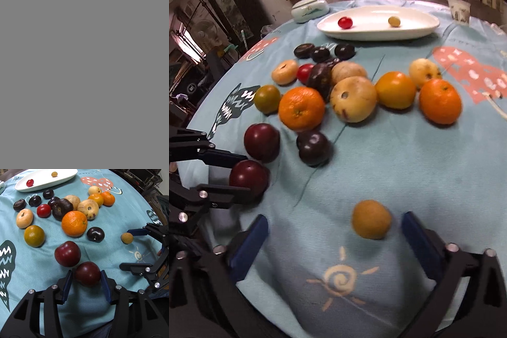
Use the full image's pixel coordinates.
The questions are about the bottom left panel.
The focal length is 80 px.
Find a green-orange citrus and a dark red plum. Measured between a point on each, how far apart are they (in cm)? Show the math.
Green-orange citrus: pixel (34, 236), depth ≈ 10.8 cm
Dark red plum: pixel (87, 273), depth ≈ 10.5 cm
Offset in the image plane ≈ 10.2 cm
Depth offset = 10.8 - 10.5 = 0.3 cm
Straight-line distance = √(offset in the image plane² + depth offset²) = √(10.2² + 0.3²) = 10.2 cm
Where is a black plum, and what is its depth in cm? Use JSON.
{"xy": [95, 233], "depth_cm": 13.7}
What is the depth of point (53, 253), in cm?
13.3
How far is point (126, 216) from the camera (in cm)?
19.9
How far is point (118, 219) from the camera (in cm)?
18.8
